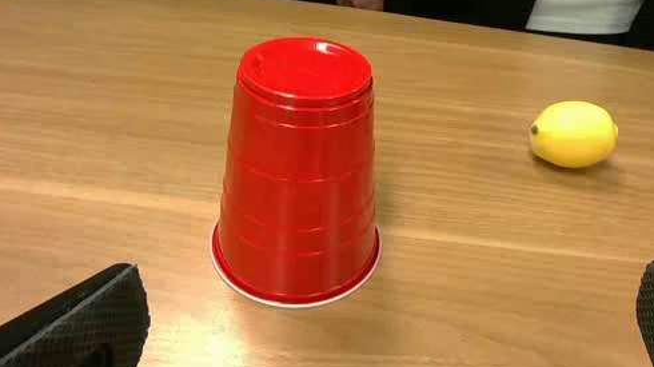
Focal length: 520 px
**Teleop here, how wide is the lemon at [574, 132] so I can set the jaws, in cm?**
6 centimetres.

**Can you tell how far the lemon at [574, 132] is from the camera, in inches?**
15 inches.

